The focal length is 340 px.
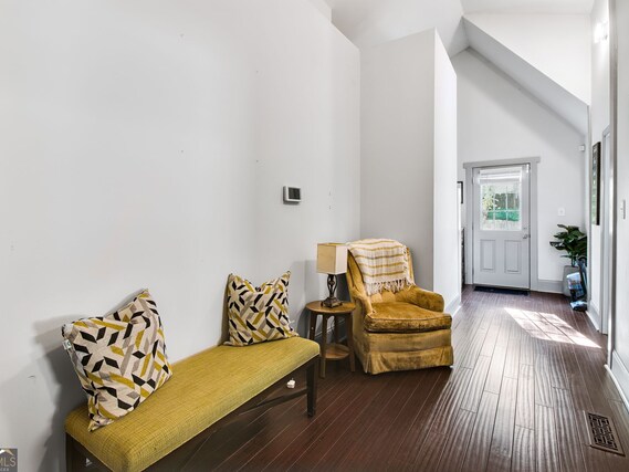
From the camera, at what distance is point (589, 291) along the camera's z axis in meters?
4.51

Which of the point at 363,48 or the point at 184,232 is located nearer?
the point at 184,232

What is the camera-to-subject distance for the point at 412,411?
2.21 meters

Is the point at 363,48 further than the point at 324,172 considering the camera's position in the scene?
Yes

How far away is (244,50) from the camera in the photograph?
2.39 metres

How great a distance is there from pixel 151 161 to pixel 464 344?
3.20m

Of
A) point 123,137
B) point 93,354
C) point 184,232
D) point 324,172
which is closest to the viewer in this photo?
point 93,354

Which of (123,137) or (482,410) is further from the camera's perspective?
(482,410)

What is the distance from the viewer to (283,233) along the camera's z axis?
277 cm

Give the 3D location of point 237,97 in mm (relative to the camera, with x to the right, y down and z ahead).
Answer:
(-533, -946, 2331)

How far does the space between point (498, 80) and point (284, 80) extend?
15.5ft

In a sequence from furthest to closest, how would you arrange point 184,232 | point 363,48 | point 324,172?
point 363,48 → point 324,172 → point 184,232

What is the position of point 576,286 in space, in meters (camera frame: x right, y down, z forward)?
(3.65, 0.71, 4.96)

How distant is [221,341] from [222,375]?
1.68 feet

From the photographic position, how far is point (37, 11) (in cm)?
134

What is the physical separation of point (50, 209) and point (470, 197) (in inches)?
244

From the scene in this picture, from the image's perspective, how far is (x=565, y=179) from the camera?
5.50 meters

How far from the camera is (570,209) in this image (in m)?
5.49

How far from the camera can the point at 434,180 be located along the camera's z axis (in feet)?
11.7

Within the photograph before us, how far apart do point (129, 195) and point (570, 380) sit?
10.7 ft

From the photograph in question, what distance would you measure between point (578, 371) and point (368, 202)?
7.67 feet

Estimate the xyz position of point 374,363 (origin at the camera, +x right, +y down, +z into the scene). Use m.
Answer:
(0.46, 0.99, 2.71)

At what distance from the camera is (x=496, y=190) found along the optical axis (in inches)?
238
